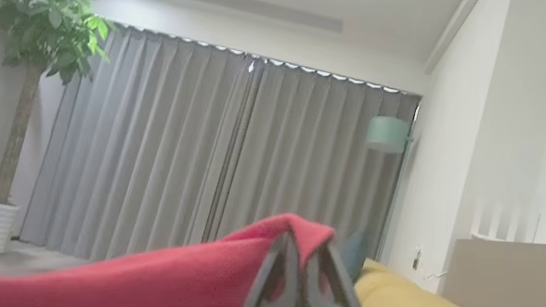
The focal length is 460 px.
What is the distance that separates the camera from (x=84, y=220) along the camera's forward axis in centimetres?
397.7

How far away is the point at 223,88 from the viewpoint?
13.358 ft

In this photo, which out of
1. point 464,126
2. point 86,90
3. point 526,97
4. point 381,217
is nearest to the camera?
point 526,97

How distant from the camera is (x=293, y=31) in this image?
407.7cm

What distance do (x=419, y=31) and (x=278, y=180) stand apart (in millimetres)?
1590

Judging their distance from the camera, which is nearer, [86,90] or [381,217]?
[381,217]

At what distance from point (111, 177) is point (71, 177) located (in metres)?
0.358

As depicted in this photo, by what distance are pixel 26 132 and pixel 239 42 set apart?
6.103 ft

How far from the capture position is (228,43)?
4.122m

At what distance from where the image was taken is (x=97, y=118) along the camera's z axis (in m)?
4.137

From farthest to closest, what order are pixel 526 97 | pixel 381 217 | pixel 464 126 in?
1. pixel 381 217
2. pixel 464 126
3. pixel 526 97

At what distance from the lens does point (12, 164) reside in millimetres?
3408

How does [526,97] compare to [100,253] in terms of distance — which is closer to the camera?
[526,97]

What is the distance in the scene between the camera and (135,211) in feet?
12.926

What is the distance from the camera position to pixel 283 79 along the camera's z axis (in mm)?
4052

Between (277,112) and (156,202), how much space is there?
1.284 metres

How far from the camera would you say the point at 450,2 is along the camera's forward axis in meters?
2.954

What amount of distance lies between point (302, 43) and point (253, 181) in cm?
126.0

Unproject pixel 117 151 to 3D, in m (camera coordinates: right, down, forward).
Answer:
(-1.339, -0.008, 4.062)

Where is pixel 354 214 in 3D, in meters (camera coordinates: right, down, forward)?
(0.679, 0.510, 3.759)

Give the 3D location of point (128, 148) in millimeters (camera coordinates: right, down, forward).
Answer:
(-1241, -32, 4055)

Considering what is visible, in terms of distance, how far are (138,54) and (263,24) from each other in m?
1.124
